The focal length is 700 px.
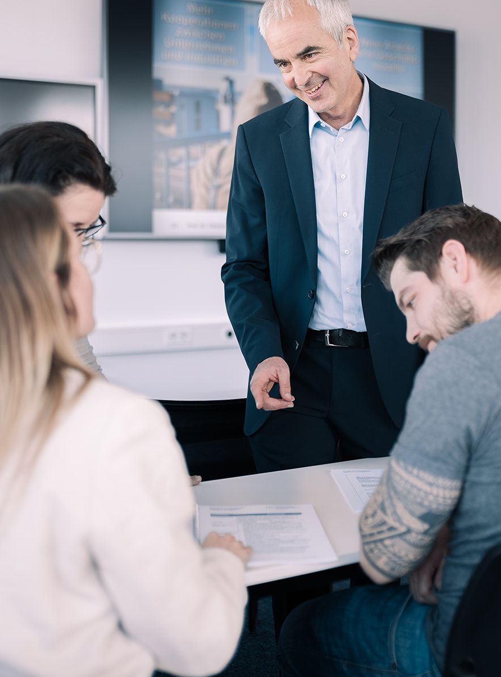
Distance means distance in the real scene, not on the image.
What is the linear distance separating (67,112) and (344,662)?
2.76 m

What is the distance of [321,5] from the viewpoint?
6.06ft

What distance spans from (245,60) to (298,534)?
287 centimetres

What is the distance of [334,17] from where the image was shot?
188 centimetres

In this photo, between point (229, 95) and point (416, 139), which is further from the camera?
point (229, 95)

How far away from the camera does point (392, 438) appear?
1.92 metres

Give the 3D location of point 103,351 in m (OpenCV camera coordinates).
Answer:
(-0.73, 0.06, 3.51)

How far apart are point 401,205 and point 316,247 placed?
0.87 feet

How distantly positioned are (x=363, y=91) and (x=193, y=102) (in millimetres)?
1648

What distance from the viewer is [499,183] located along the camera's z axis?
435cm

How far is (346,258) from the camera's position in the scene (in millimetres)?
1944

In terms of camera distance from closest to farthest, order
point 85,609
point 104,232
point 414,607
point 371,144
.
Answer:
1. point 85,609
2. point 414,607
3. point 371,144
4. point 104,232

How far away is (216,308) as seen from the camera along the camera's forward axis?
3.80 m

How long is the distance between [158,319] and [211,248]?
47cm

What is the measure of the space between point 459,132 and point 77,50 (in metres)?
2.27

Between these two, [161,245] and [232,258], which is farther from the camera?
[161,245]

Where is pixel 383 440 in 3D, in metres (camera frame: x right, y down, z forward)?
(0.36, 0.28, 1.91)

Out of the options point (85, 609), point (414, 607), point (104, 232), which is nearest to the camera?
point (85, 609)

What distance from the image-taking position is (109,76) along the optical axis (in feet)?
10.7

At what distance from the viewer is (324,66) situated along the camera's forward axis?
6.14 feet

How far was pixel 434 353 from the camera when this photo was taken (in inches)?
43.0

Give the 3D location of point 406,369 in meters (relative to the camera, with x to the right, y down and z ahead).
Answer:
(0.42, 0.08, 1.89)

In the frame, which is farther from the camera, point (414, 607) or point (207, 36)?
point (207, 36)
